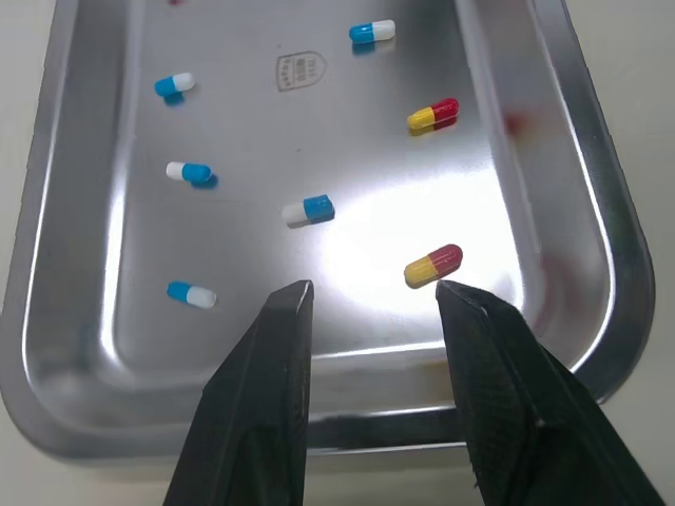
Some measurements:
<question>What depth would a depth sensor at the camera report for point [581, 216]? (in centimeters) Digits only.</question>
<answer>12.2</answer>
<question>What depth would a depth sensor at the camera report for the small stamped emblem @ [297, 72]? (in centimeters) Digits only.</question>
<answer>18.5</answer>
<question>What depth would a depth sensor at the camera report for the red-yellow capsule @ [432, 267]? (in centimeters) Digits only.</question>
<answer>14.1</answer>
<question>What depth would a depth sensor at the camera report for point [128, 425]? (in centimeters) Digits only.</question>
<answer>13.0</answer>
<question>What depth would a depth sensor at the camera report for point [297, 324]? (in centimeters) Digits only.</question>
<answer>7.7</answer>
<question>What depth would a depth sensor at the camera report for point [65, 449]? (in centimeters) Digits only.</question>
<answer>13.0</answer>
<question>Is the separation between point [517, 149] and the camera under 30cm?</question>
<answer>yes</answer>
